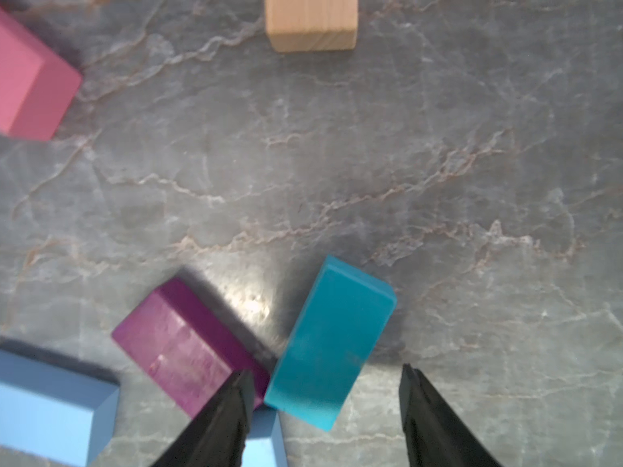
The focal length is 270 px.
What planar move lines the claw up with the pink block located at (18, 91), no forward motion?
left by 10.1 centimeters, up by 8.8 centimeters
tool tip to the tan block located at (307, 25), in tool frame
left by 0.6 centimeters, up by 10.5 centimeters, forward by 4.1 centimeters
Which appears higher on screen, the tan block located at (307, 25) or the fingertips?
the tan block located at (307, 25)
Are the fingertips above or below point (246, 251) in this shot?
below
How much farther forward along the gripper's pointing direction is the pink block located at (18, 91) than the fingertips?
3.6 centimeters
